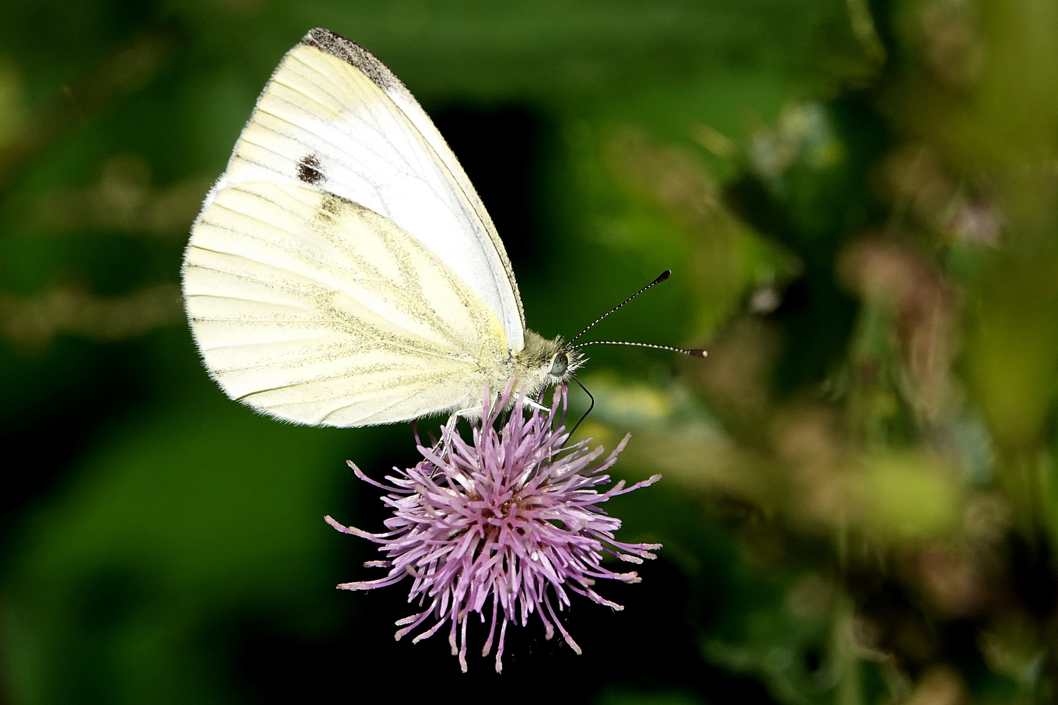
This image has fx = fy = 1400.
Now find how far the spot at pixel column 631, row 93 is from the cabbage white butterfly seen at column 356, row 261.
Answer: approx. 1.1 inches
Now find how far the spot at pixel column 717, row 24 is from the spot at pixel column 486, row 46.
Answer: approx. 0.7 inches
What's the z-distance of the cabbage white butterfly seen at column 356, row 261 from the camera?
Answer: approx. 3.5 inches
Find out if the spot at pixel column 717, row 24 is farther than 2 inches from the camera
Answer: yes
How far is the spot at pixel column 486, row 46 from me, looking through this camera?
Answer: approx. 4.3 inches
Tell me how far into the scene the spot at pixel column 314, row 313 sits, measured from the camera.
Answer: approx. 3.5 inches
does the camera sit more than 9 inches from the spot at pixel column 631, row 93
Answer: no
